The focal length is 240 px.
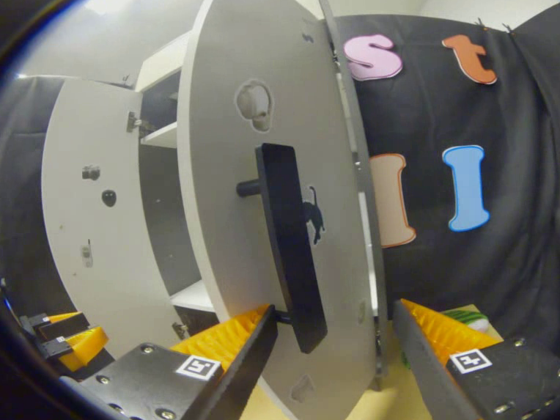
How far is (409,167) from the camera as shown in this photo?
0.560 meters

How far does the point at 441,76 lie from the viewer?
48.9 centimetres

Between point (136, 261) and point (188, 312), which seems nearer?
point (136, 261)

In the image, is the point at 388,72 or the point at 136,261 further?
the point at 388,72

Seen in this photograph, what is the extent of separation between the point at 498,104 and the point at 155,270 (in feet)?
3.693

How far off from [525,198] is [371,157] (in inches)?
21.11

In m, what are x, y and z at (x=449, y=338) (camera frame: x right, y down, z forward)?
(0.077, 0.072, 0.074)

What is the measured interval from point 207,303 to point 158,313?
133 millimetres

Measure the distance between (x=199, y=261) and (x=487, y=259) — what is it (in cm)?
76.8

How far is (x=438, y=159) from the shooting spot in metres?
0.528

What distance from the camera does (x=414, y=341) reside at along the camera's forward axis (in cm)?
8.7

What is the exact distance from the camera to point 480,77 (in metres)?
0.430

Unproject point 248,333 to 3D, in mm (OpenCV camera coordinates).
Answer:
(-21, 76, 111)

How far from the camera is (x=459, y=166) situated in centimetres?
50.6

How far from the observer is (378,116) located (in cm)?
58.1

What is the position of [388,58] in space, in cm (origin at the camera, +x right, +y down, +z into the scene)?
(31.5, -56.7, 54.6)

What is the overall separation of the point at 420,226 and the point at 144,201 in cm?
72.9

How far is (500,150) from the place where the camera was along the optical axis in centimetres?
44.4

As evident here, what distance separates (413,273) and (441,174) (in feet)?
1.120

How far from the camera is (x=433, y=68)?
0.494 m
